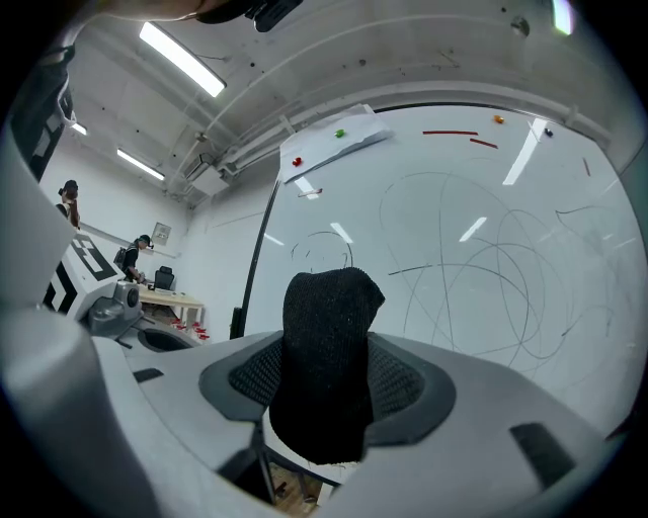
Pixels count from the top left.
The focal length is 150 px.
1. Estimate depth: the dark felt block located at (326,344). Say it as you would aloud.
Nine centimetres.
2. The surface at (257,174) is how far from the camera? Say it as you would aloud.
Two hundred twenty-nine centimetres.
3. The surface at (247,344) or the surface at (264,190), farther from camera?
The surface at (264,190).
